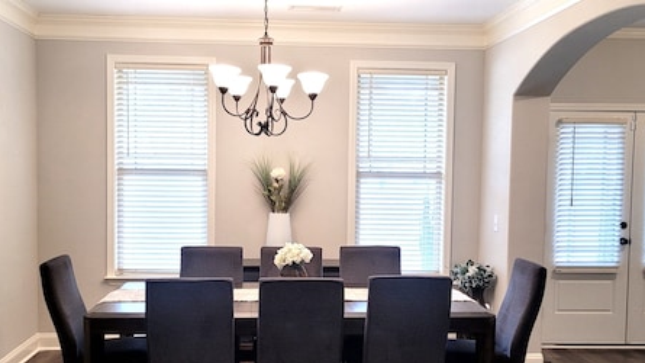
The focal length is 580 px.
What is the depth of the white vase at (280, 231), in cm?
469.1
